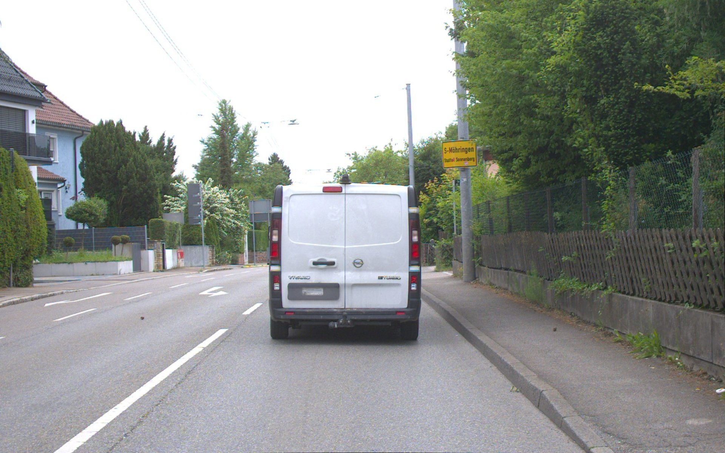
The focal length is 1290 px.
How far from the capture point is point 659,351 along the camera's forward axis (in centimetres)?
1206

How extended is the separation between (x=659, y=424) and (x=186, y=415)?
11.6ft

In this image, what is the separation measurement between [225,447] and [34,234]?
1078 inches

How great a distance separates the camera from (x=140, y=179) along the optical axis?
64059mm

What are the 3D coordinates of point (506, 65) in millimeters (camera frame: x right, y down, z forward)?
(2081, -2197, 18343)

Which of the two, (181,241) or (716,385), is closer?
(716,385)

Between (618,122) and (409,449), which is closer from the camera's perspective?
(409,449)

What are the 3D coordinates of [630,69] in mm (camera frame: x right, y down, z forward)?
(3148, -1763, 15036)

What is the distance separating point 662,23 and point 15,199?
72.3ft

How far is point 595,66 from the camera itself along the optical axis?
15.2 metres

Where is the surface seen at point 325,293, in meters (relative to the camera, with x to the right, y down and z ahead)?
(-0.40, 0.81, 14.82)

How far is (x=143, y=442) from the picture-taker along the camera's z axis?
8636mm

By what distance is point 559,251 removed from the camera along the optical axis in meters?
18.4

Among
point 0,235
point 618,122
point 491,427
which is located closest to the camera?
point 491,427

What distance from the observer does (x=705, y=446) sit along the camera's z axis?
27.2ft

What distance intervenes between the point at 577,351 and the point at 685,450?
17.3ft

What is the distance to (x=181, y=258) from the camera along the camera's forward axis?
62.4 metres

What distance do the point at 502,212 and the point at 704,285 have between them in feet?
49.6

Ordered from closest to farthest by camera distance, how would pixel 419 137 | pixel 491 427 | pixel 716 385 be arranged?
pixel 491 427, pixel 716 385, pixel 419 137

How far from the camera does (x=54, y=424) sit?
371 inches

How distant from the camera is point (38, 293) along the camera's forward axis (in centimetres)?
3171

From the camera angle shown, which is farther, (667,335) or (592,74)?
(592,74)

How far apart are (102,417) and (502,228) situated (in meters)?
17.1
